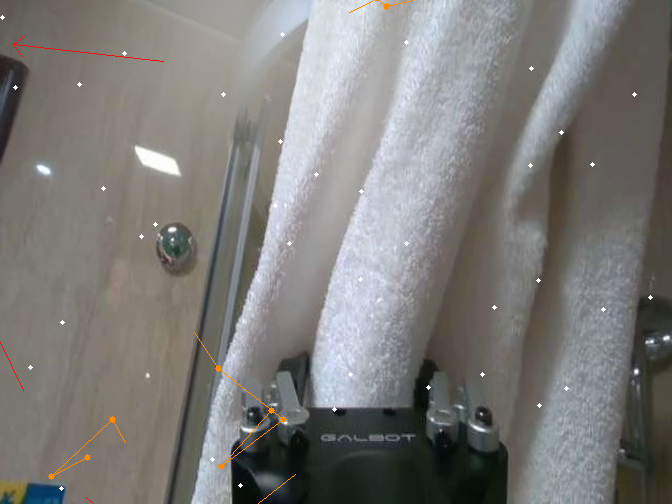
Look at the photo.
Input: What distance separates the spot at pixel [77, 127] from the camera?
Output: 35.3 inches.
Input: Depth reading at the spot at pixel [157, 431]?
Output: 32.0 inches.
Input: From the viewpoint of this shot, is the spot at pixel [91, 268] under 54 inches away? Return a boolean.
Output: True
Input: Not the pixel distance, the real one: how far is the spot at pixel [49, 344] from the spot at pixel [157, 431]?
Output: 11.7 inches.
